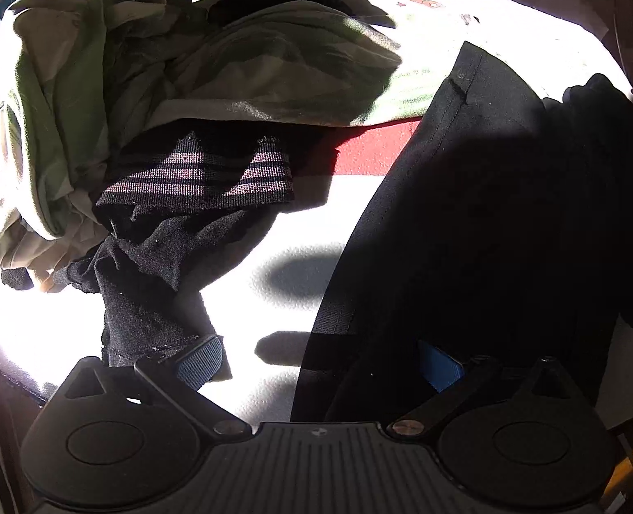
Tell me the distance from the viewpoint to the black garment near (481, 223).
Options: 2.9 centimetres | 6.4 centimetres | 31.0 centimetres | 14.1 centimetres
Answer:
14.1 centimetres
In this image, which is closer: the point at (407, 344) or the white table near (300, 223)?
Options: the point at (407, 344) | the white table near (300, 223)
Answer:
the point at (407, 344)
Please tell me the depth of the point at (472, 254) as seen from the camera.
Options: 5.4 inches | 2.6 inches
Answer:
5.4 inches
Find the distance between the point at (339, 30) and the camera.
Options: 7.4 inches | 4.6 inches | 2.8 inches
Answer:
7.4 inches
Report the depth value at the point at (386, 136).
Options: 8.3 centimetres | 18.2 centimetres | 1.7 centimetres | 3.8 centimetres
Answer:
18.2 centimetres
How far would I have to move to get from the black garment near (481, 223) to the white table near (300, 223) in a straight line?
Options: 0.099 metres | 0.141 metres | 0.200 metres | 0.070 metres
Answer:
0.099 metres
